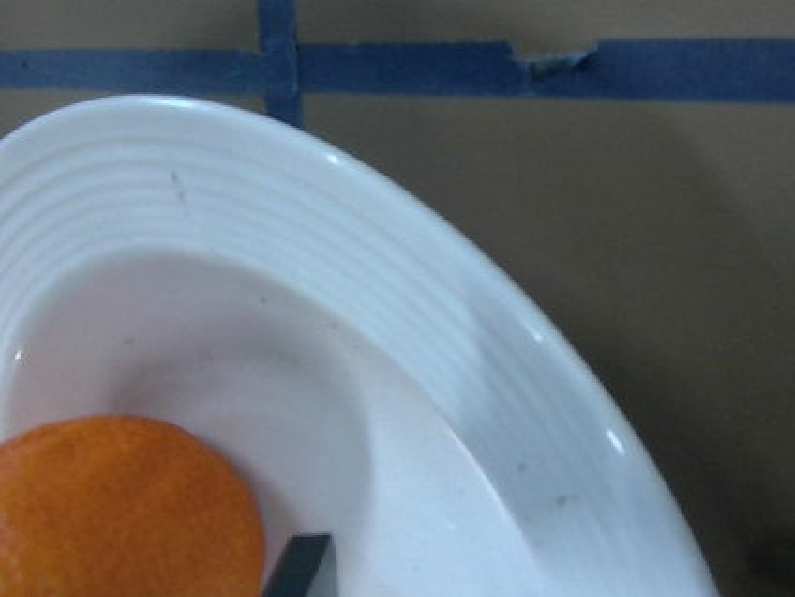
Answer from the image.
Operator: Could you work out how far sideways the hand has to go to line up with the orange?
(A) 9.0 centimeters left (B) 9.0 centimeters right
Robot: A
